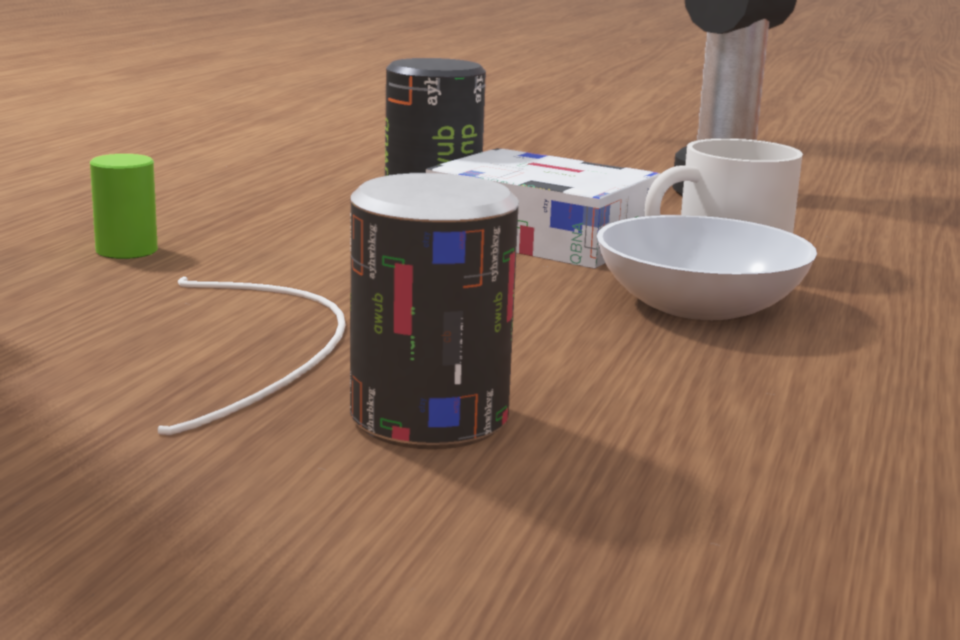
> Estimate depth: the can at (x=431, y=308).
21.4 inches
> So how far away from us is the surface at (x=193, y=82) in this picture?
60.2 inches
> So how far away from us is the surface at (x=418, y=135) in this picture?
36.7 inches
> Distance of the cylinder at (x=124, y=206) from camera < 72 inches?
Yes
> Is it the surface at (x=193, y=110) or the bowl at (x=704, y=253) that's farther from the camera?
The surface at (x=193, y=110)
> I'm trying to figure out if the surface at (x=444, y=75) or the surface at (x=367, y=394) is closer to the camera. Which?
The surface at (x=367, y=394)
